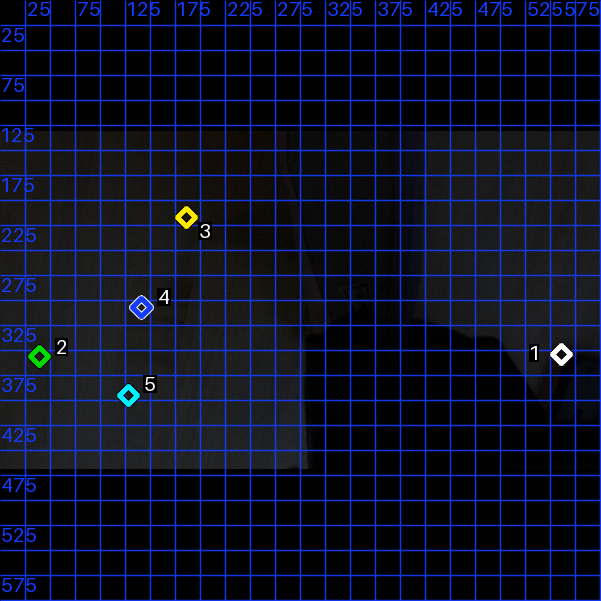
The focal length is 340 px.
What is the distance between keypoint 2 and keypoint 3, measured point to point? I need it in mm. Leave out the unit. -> 163
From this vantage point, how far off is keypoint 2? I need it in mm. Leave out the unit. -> 271
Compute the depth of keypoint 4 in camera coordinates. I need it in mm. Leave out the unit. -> 263
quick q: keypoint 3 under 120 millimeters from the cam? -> No
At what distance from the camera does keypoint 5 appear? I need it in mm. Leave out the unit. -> 272
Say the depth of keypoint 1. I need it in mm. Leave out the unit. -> 259
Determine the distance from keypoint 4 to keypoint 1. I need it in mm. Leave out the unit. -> 323
